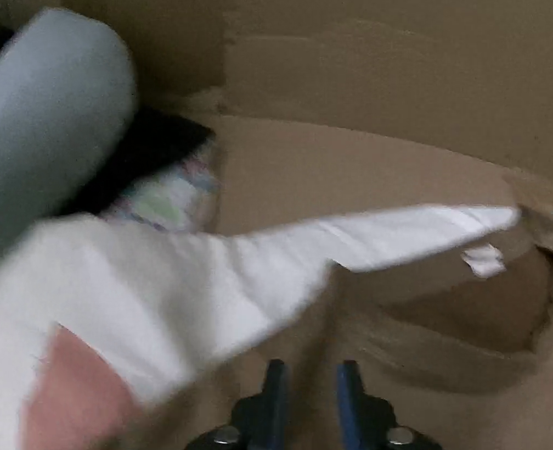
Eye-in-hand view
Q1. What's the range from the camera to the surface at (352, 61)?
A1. about 27.9 cm

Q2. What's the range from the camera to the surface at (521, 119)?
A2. about 27.1 cm

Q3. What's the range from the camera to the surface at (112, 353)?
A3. about 12.2 cm

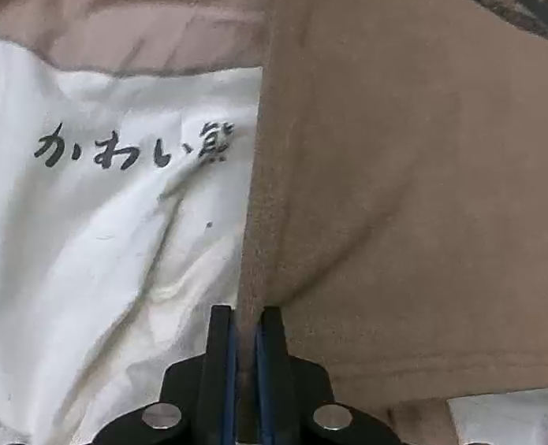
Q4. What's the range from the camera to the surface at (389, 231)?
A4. about 21.7 cm

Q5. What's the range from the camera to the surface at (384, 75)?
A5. about 23.9 cm

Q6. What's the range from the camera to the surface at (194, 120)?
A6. about 21.8 cm

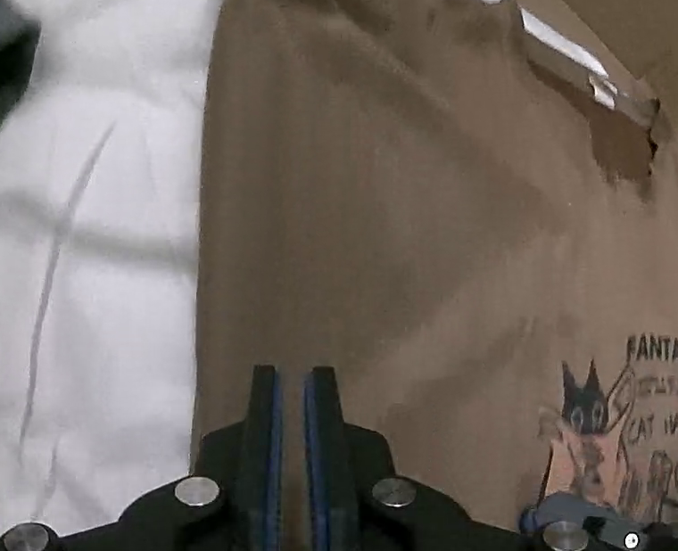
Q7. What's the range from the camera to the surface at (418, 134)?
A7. about 22.0 cm

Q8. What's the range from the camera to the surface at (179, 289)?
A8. about 15.6 cm

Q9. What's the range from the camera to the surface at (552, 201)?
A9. about 27.3 cm

